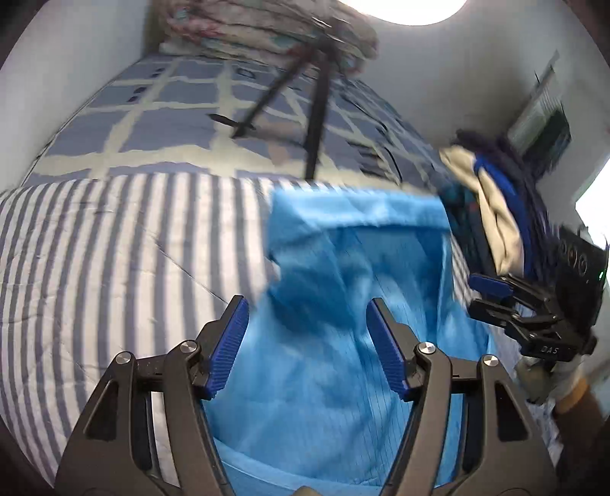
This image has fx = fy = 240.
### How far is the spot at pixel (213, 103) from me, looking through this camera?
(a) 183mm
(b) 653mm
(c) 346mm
c

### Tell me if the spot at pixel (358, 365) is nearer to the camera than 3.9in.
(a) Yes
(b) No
b

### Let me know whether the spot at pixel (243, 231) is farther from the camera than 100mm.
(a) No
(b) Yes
b

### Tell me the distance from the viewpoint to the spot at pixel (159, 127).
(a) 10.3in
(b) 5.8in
a

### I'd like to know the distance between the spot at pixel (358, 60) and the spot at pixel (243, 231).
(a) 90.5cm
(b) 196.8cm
a

